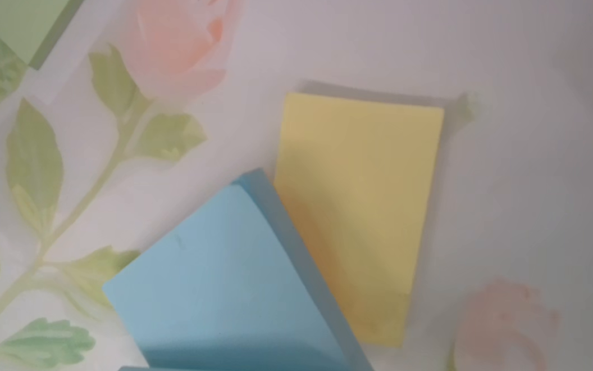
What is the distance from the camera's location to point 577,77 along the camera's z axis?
160 millimetres

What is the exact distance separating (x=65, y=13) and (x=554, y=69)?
0.604 feet

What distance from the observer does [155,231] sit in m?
0.153

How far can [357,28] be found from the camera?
0.159m

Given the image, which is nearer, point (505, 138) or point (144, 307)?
point (144, 307)

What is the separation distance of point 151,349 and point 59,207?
0.074 metres

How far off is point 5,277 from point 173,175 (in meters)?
0.092

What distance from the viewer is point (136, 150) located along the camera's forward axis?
0.154 meters

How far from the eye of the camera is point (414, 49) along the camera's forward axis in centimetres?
15.9

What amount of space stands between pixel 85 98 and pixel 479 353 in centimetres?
18.8

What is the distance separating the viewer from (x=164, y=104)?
6.11 inches

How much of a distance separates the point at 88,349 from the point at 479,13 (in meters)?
0.200

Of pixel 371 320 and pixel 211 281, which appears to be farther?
pixel 371 320

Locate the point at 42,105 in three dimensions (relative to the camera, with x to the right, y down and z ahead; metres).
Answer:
(-0.109, -0.032, 0.154)

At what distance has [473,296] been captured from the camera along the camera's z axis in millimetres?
156

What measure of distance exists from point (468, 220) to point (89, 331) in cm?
16.4

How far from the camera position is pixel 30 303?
0.150m

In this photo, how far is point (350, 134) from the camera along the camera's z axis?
0.148 m

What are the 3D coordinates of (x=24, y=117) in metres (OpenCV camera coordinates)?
(-0.118, -0.028, 0.153)

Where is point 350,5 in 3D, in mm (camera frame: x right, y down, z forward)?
(18, -60, 159)
